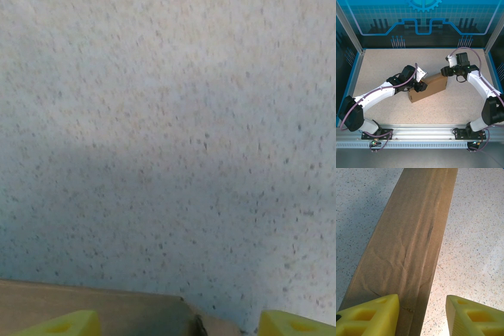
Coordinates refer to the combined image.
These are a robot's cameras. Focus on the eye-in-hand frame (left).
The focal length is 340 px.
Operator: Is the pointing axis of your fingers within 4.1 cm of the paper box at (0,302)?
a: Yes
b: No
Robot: b
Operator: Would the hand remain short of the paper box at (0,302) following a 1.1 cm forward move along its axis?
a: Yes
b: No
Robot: a
